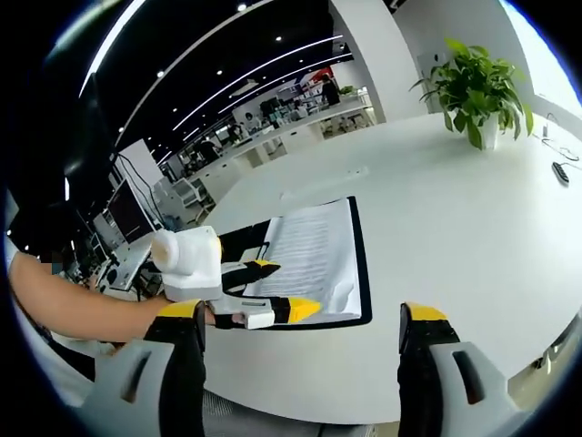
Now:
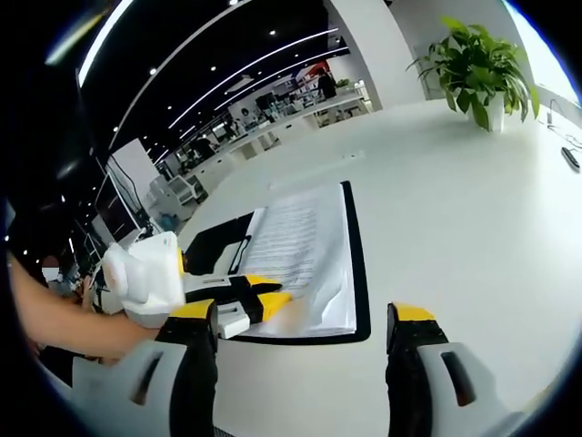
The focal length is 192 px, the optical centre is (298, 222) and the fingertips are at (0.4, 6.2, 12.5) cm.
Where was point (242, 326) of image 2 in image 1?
[266, 319]
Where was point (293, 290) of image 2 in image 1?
[309, 285]
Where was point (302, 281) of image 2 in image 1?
[317, 278]
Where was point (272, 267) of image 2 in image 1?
[290, 267]
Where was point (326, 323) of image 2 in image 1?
[337, 311]
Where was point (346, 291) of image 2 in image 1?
[353, 287]
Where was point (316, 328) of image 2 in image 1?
[330, 314]
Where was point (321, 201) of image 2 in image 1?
[331, 214]
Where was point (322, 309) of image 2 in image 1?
[335, 300]
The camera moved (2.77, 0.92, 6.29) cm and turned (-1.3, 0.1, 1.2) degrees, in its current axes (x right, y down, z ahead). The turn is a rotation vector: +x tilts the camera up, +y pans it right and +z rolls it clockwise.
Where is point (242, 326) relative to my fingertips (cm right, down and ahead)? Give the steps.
Match in image 1: (266, 319)
Lens distortion: too large to triangulate
Depth: about 16.5 cm
Right of the camera: about -5.6 cm
Down from the camera: about 10.3 cm
Offset = (right, down, depth) - fingertips = (-5.6, 10.3, 16.5) - (0.4, 6.2, 12.5) = (-6.0, 4.1, 4.0) cm
Between the fingers? no
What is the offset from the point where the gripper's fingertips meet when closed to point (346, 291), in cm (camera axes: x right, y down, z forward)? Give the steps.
Match in image 1: (353, 287)
Lens distortion: small
Corrected for the turn = (353, 287) rotated by (1.3, -0.1, -1.2) degrees = (354, 281)
Shift in y = 281 - 291 = -10 px
Pixels from centre = 281 - 222 = 59 px
Depth = (focal length * move down - pixels from centre * move ahead) / shift = (192 * 0.92 - 59 * 6.29) / (-10) = (176.64 - 371.11) / (-10) = -194.47 / (-10) = 19.4 cm
Right of the camera: about 5.1 cm
Down from the camera: about 7.5 cm
Offset = (right, down, depth) - fingertips = (5.1, 7.5, 19.4) - (0.4, 6.2, 12.5) = (4.7, 1.3, 6.9) cm
Between the fingers? no
